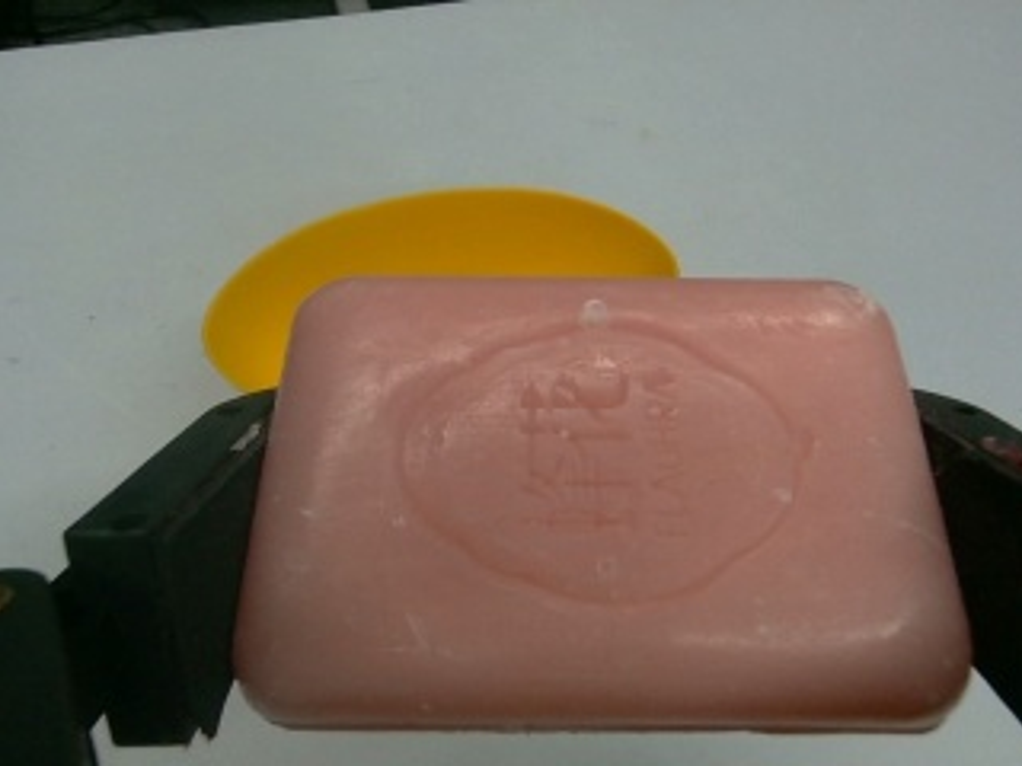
- Find the true width of the pink soap bar seen at (598,534). A rough figure will do.
- Roughly 2 in.
- What's the biggest dimension of the pink soap bar seen at (598,534)? A rough figure will do.
- Roughly 3 in at its longest.
- depth of the pink soap bar seen at (598,534)
A rough figure will do.
- 3 in.
